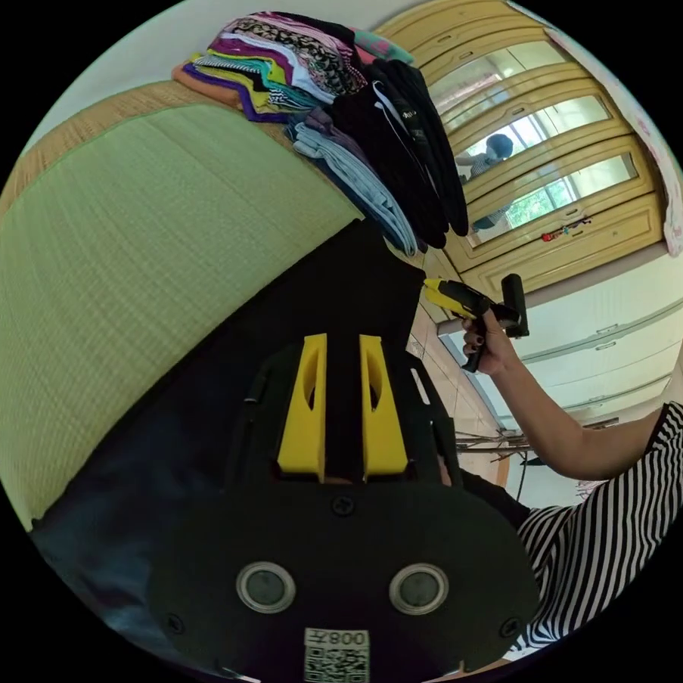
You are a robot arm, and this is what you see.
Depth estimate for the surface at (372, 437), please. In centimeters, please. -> 7.0 centimeters
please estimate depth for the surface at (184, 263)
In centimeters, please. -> 18.3 centimeters
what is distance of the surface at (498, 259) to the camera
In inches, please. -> 41.0 inches
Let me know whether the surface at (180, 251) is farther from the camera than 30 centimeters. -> no
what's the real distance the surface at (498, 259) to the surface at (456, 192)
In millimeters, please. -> 1042 millimeters
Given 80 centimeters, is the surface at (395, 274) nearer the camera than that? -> yes
